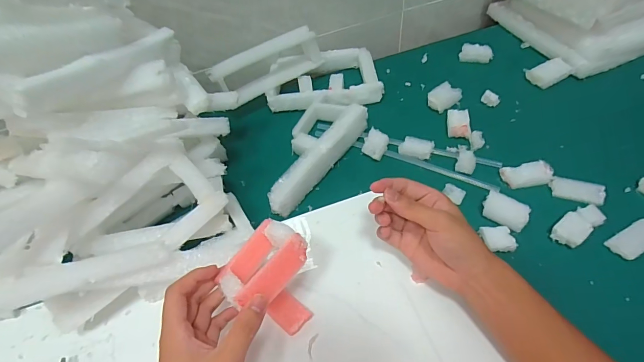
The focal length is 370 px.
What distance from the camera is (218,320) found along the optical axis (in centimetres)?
36.0

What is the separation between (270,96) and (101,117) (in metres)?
0.258

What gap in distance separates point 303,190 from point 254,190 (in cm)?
11.3

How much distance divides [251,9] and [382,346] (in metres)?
0.493

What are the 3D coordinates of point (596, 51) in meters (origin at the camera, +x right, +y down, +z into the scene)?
(0.420, -0.198, 0.564)

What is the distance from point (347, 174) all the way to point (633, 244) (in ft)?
1.116

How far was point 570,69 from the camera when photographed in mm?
573

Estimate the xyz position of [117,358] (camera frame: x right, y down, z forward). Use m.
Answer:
(-0.210, 0.183, 0.378)

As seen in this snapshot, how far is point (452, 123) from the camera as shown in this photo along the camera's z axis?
548mm

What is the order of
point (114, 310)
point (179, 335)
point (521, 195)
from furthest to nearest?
1. point (521, 195)
2. point (114, 310)
3. point (179, 335)

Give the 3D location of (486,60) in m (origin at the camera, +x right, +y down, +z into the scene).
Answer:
(0.279, -0.205, 0.627)

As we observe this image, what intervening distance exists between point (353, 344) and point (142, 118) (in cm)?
33.5

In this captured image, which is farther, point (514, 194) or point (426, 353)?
point (514, 194)

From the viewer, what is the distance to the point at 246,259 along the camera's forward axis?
0.362m

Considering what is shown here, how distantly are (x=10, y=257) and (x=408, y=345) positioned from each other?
373 mm

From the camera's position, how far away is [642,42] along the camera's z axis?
0.586 metres

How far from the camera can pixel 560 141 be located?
1.701ft

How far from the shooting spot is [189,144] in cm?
45.0

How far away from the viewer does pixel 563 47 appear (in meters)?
0.589

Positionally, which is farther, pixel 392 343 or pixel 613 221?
pixel 613 221

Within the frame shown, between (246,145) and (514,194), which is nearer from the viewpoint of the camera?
(514,194)

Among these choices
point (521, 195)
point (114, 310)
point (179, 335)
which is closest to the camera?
point (179, 335)

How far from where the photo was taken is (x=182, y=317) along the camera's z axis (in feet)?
1.012
